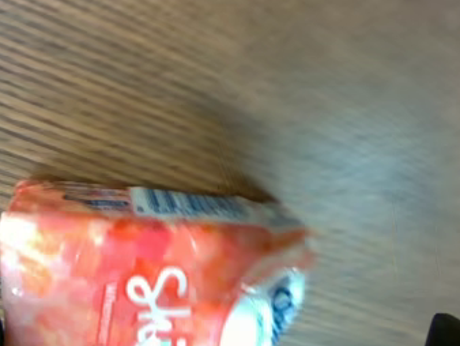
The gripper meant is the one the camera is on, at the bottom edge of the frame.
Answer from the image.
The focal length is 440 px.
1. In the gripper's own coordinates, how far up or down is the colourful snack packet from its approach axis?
0.5 inches up
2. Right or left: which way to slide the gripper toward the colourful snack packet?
left
